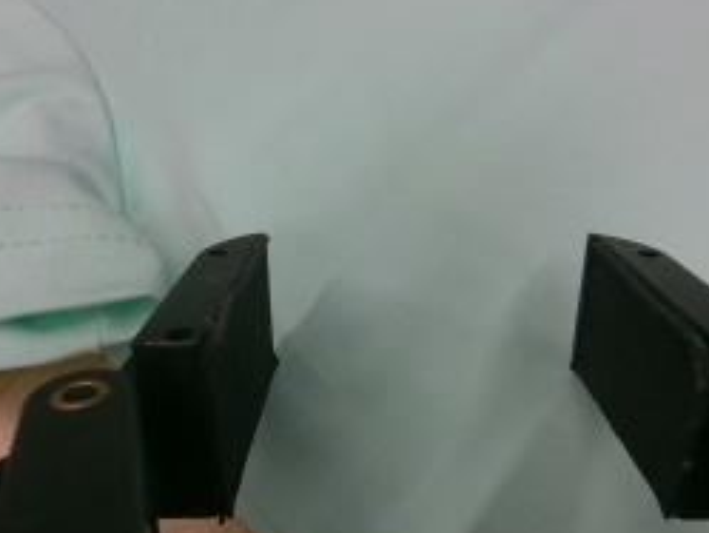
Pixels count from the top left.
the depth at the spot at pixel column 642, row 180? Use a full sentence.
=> The range from the camera to the spot at pixel column 642, row 180 is 12.6 cm.
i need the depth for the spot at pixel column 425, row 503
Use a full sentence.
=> Measured from the camera, the spot at pixel column 425, row 503 is 9.9 cm away.
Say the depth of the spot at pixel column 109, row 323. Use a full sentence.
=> Relative to the camera, the spot at pixel column 109, row 323 sits at a depth of 10.0 cm.
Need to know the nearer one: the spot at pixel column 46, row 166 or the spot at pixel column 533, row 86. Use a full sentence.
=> Between the spot at pixel column 46, row 166 and the spot at pixel column 533, row 86, the one closer to the camera is the spot at pixel column 46, row 166.
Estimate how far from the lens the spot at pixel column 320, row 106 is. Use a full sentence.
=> From the viewpoint of this photo, the spot at pixel column 320, row 106 is 13.6 cm away.
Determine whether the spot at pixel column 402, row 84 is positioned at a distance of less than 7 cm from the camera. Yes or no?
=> No.
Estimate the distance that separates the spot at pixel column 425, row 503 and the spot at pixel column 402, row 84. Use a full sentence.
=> The real-world distance between the spot at pixel column 425, row 503 and the spot at pixel column 402, row 84 is approximately 8.9 cm.
